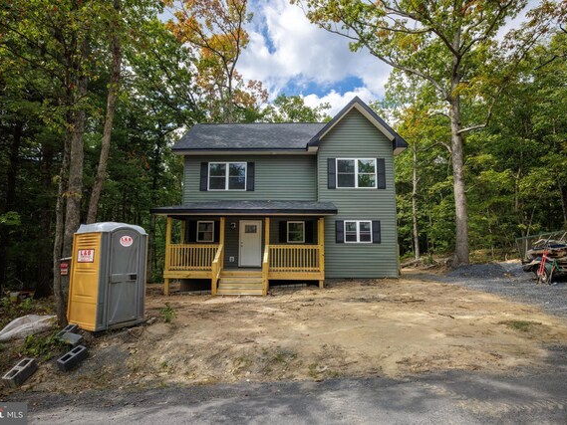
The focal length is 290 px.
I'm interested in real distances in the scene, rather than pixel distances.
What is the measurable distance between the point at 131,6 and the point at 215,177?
7068mm

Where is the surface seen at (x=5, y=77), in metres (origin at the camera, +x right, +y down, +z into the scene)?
(-5.63, -2.74, 5.77)

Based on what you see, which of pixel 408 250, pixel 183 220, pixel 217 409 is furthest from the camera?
pixel 408 250

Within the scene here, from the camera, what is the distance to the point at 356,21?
48.1ft

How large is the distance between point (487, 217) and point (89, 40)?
66.8 feet

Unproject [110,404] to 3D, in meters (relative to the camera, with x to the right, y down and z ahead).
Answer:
(-1.84, 2.04, 3.04)

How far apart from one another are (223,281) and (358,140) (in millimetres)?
8067

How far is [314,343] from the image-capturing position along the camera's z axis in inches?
178

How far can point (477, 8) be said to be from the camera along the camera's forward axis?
12300 mm

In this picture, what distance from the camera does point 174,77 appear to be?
62.9ft

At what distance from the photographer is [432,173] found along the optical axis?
23.2 metres

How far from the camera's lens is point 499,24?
519 inches

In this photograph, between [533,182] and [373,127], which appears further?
[533,182]

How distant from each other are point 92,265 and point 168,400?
2964 millimetres

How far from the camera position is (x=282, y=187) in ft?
42.4

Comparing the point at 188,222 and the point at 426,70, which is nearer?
the point at 188,222

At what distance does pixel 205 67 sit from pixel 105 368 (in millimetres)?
21190

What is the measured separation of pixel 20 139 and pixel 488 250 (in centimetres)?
2571

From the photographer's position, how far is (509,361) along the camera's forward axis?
3615 millimetres

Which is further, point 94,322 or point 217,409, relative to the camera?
point 94,322

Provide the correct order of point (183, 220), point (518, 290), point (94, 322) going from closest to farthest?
point (94, 322) → point (518, 290) → point (183, 220)

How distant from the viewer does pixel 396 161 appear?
79.9 feet

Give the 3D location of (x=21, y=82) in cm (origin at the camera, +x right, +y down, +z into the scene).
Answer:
(-595, -296, 647)
